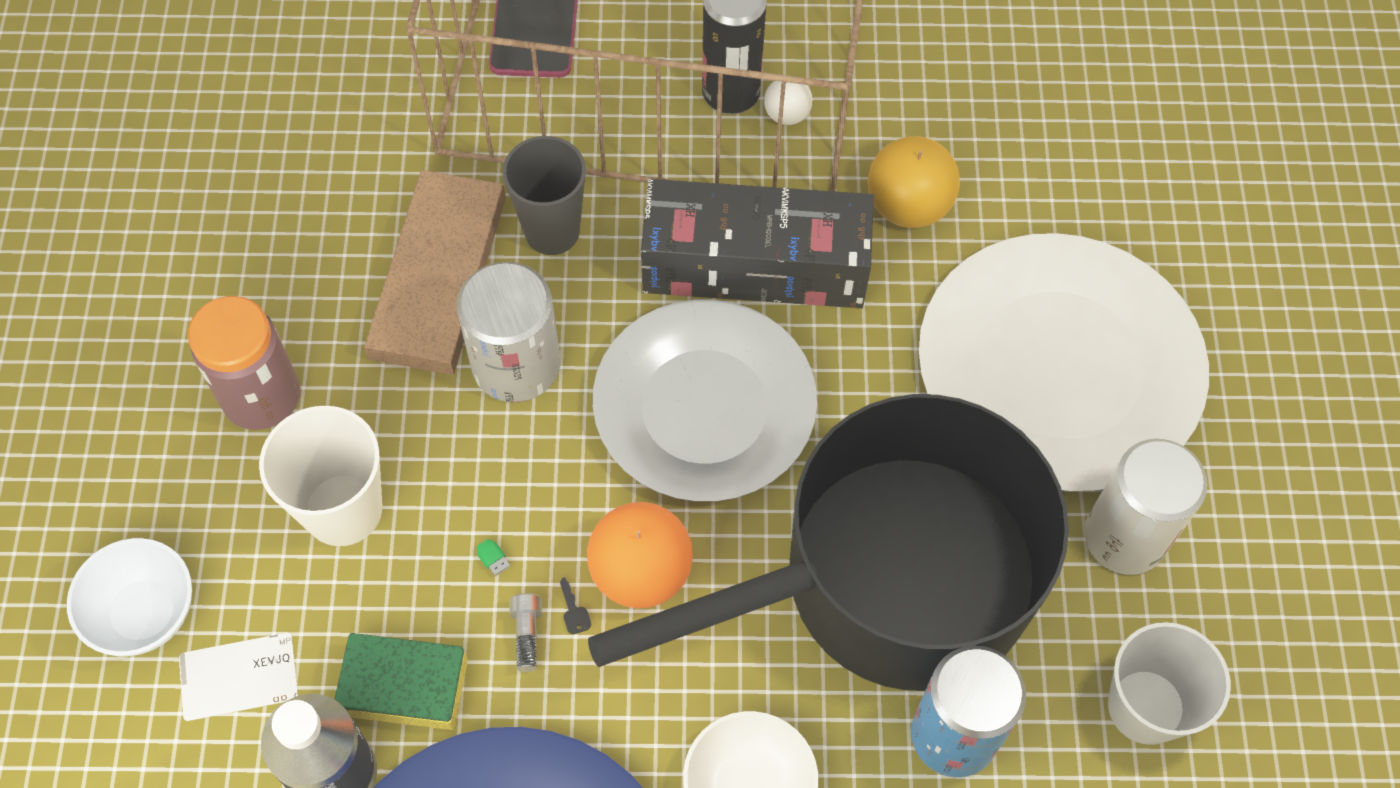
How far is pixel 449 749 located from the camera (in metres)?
1.26

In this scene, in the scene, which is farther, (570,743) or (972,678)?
(570,743)

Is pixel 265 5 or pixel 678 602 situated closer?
pixel 678 602

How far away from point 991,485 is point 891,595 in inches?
4.82

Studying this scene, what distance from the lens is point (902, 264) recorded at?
1462 mm

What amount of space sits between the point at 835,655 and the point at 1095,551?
22.4cm

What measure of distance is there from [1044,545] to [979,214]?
333 mm

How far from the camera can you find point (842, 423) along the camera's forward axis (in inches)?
49.91

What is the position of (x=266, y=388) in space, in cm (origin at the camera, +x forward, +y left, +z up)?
(133.0, 34.0, 0.4)

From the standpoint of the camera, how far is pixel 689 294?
144.2 cm

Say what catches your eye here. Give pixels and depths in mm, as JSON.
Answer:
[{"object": "bottle", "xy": [317, 745], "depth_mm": 1150}]

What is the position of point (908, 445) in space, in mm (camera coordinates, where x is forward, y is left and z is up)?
(1351, -166, -41)

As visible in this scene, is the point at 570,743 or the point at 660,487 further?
the point at 660,487

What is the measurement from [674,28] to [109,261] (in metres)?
0.55

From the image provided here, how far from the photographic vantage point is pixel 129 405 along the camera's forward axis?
1396mm

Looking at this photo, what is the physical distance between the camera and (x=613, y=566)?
1268 millimetres

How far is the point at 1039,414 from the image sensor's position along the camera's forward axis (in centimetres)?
139.6

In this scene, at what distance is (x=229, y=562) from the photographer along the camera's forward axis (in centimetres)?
133.7
